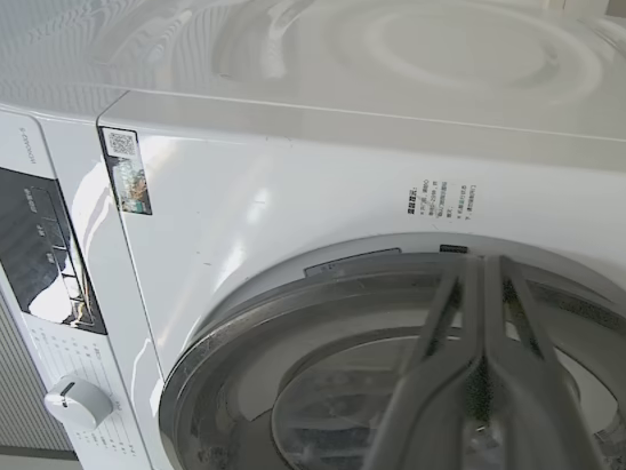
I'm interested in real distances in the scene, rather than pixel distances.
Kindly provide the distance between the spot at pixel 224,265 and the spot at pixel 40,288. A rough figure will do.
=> 0.19m
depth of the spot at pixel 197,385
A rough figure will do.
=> 0.51m
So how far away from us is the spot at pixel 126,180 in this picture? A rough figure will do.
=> 0.46m
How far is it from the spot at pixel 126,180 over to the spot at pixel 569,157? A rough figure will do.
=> 0.33m
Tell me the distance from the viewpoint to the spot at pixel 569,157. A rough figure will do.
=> 0.37m
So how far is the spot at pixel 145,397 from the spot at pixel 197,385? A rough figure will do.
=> 0.14m
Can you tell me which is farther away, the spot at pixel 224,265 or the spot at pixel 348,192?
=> the spot at pixel 224,265
